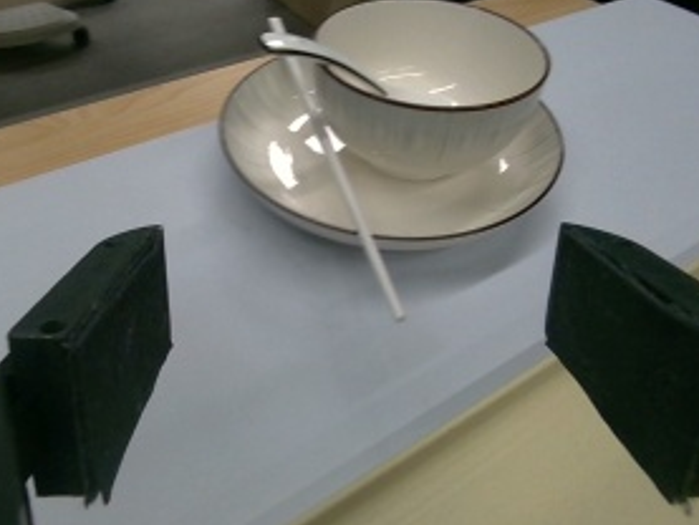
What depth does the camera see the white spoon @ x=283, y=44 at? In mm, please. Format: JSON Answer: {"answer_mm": 232}
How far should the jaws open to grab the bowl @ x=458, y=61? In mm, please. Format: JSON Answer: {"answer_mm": 98}
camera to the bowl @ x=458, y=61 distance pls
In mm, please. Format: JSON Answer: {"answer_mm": 302}
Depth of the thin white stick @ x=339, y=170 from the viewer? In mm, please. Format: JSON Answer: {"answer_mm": 249}
